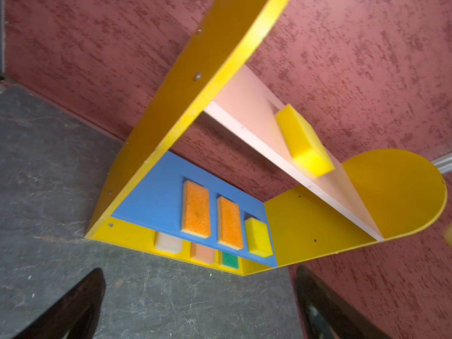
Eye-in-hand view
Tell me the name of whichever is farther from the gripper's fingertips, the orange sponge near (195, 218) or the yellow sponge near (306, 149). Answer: the orange sponge
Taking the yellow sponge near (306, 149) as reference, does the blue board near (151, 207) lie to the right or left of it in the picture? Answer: left
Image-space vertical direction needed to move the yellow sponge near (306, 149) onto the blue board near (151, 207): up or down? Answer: down
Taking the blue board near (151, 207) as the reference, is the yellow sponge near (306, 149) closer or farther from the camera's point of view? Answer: closer
